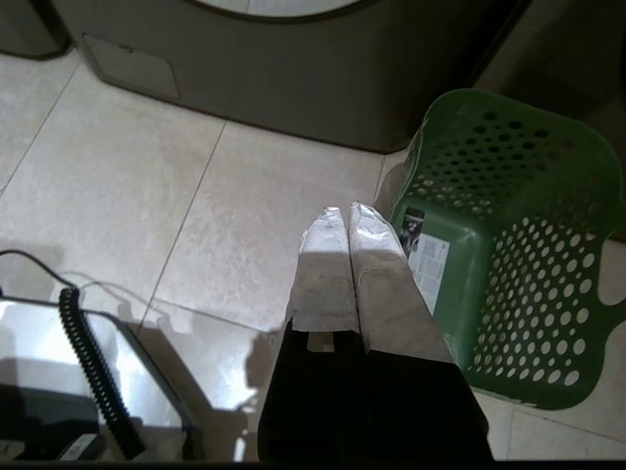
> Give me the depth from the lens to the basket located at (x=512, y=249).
The depth is 29.8 inches.
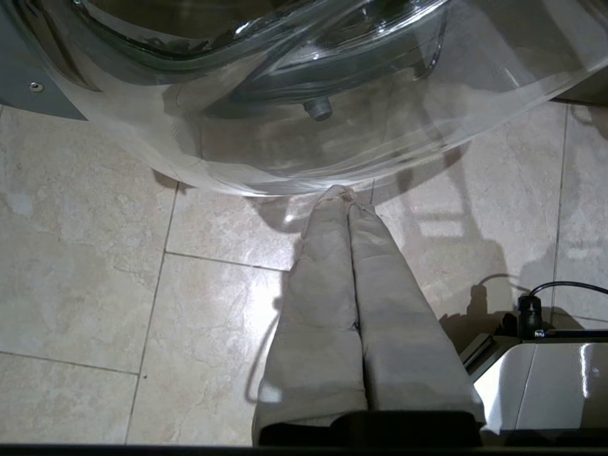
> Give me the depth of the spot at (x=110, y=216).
The depth is 28.4 inches.
